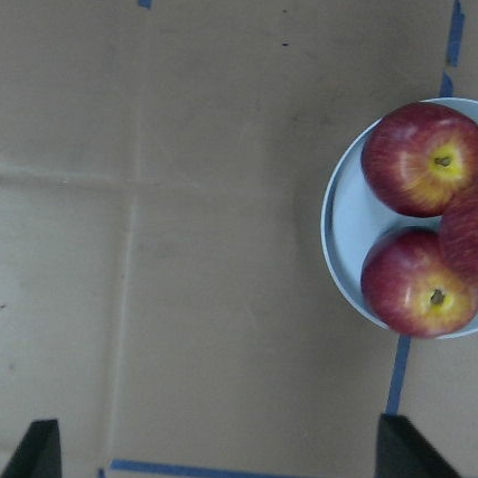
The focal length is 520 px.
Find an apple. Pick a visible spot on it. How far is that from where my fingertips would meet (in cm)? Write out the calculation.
Where the fingertips would meet: pixel (215, 430), depth ≈ 16.0 cm
Apple: pixel (424, 152), depth ≈ 33.3 cm
Ahead = object depth - fingertip depth = 33.3 - 16.0 = 17.3 cm
Right of the fingertips ≈ 14.8 cm
Down from the fingertips ≈ -11.6 cm
Total distance = √(ahead² + right² + down²) = √(17.3² + 14.8² + (-11.6)²) = 25.6 cm
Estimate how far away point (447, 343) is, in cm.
42.7
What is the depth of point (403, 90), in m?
0.397
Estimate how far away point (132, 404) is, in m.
0.435
